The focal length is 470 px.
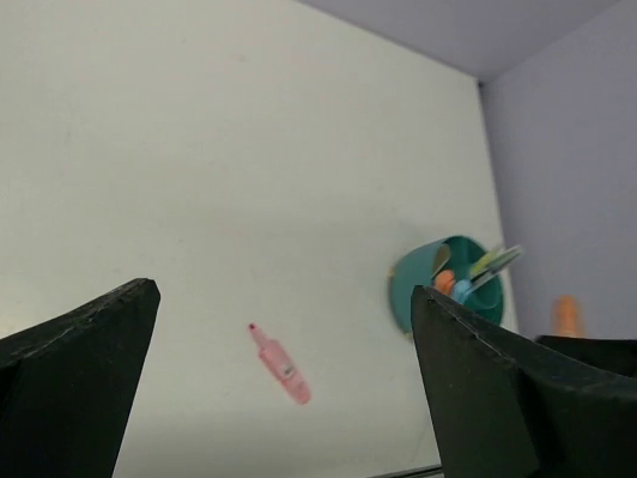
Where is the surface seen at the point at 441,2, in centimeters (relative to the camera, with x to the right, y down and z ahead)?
(20.1, -38.6, 77.5)

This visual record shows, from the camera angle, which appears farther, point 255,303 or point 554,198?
point 554,198

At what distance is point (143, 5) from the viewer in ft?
1.918

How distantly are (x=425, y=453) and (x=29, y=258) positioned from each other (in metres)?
0.547

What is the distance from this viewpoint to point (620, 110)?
2.543 ft

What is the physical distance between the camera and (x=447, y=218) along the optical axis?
31.51 inches

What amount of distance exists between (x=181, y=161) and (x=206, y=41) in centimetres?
18.5

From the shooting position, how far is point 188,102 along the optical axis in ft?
1.913

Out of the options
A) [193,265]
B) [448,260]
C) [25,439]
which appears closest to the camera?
[25,439]

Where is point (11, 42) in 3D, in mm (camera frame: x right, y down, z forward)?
(-326, -209, 483)

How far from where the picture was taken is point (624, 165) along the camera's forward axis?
0.763 m

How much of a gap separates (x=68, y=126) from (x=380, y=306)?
0.451 metres

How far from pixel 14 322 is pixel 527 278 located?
0.804 m

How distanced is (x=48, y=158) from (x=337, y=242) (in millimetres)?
366

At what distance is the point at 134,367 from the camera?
0.132 metres

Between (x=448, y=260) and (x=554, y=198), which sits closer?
(x=448, y=260)

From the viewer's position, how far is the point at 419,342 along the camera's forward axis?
0.141 metres

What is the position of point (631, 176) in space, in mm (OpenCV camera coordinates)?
(491, -98, 751)

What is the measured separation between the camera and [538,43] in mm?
886

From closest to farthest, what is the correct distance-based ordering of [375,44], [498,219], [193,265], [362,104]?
[193,265], [362,104], [375,44], [498,219]

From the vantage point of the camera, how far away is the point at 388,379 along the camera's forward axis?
25.29 inches

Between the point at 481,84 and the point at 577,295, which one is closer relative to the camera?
the point at 577,295

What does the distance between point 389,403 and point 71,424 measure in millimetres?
587
